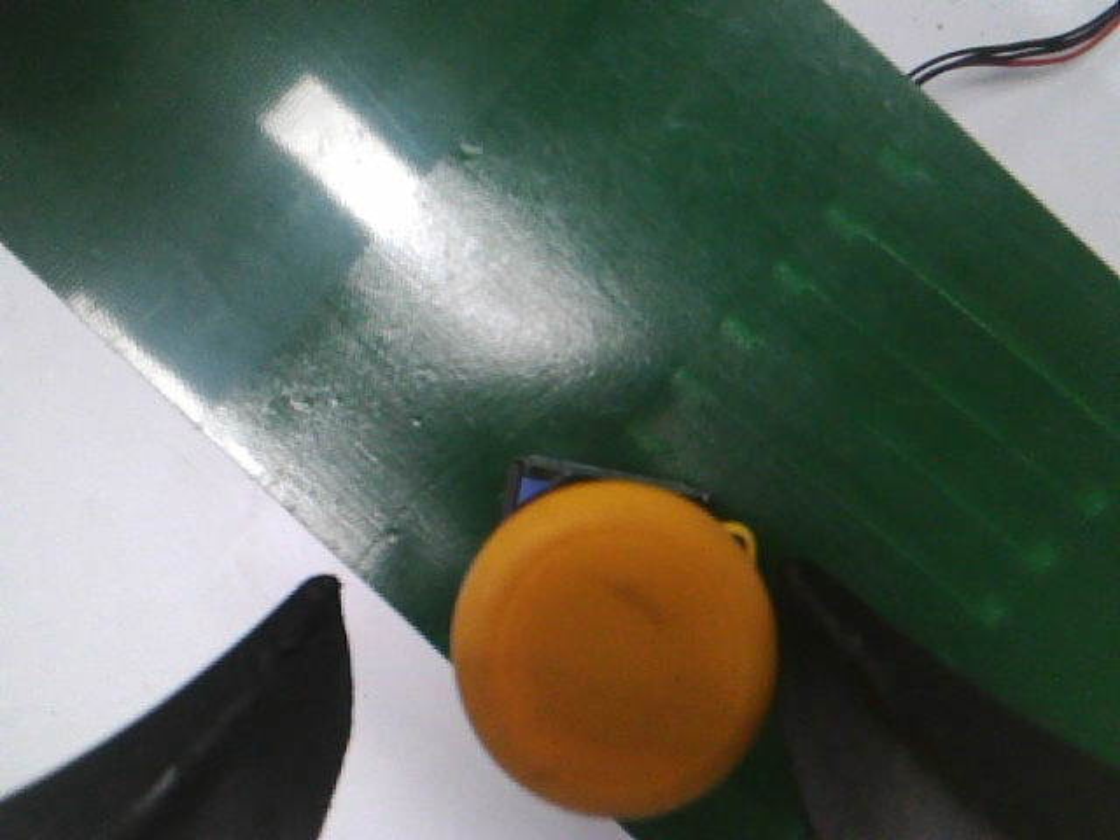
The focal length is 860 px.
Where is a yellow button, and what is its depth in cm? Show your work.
Pixel: (616, 637)
Edges: (467, 576), (761, 719)
Size in the image = √((761 - 467)² + (719 - 576)²) = 327 px
Real size ≈ 4.1 cm
Distance = focal length × real size / size in the image = 860 × 4.1 / 327 = 10.8 cm
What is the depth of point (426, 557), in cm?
17.5
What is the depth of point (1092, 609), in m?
0.172
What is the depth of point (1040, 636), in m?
0.172
